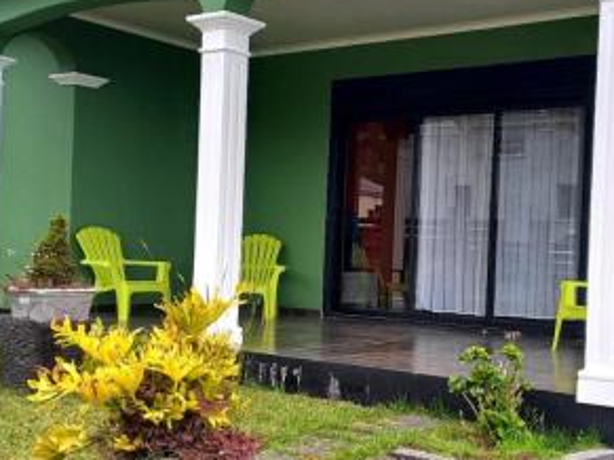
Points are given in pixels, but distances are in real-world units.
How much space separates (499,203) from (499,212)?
0.07 metres

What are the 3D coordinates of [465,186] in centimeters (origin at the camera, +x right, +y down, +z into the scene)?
(134, -37, 817)

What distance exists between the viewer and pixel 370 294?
8.74 m

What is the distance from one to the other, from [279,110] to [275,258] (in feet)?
4.70

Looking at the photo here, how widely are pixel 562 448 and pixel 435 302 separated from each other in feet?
13.3

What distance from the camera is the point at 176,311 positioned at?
311 cm

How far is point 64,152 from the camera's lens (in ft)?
28.6

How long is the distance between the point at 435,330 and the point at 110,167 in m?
3.28

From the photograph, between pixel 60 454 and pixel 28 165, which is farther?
pixel 28 165

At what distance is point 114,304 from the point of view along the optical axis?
29.7ft

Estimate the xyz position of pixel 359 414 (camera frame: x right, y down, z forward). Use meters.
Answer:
(0.27, 0.95, 5.02)

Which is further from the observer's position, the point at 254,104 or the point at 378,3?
the point at 254,104

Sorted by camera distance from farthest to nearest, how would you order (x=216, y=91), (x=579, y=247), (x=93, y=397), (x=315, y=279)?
(x=315, y=279) > (x=579, y=247) > (x=216, y=91) > (x=93, y=397)

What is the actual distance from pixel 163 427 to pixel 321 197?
6107mm

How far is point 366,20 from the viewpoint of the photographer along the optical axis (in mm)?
8079

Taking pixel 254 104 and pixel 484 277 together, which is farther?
pixel 254 104

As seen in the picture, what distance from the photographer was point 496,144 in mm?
7927

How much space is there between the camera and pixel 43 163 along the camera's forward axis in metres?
8.89

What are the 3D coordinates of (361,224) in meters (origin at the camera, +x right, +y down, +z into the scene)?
(0.50, -0.05, 8.84)

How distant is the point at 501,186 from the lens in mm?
7896

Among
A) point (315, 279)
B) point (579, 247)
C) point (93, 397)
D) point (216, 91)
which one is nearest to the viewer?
point (93, 397)

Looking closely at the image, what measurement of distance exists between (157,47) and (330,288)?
273 centimetres

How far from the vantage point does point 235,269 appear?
6172 millimetres
